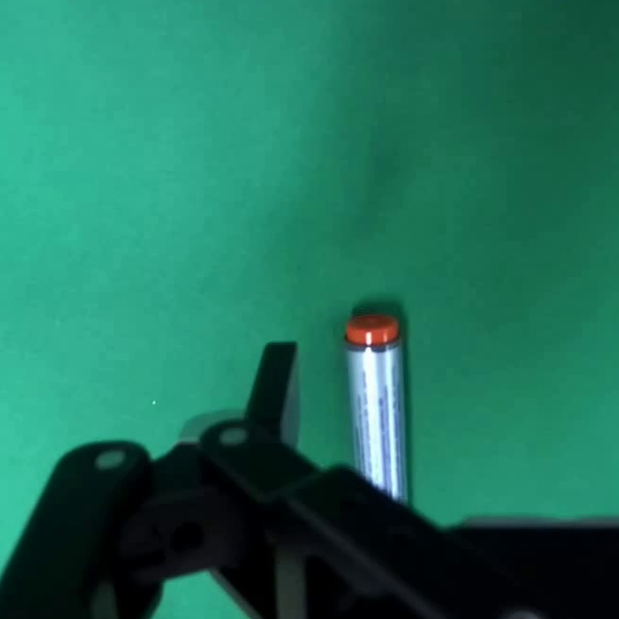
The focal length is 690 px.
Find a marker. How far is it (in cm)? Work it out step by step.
Pixel: (374, 330)
Opposite edges: (351, 409), (402, 407)
Span in pixels = sqrt((402 - 351)^2 + (409 - 407)^2) = 51 px
Real span ≈ 1.7 cm
Depth = focal length * real span / span in pixels = 690 * 1.7 / 51 = 23.0 cm
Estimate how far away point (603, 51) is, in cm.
21.6
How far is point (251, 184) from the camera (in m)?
0.222
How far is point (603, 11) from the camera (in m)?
0.213
